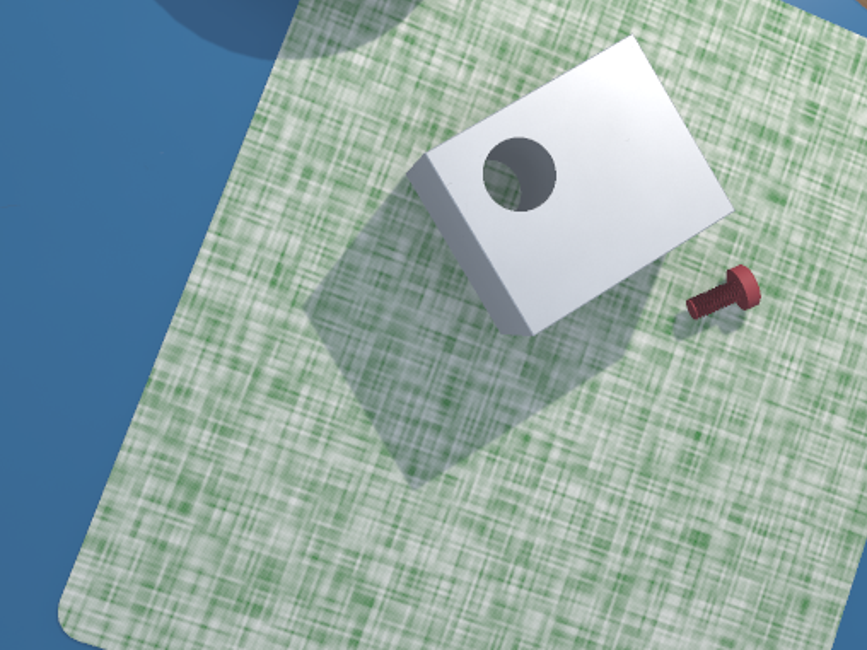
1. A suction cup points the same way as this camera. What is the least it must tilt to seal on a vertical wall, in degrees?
83 degrees
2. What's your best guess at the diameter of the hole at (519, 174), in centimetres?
3cm
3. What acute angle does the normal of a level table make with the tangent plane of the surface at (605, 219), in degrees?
90 degrees
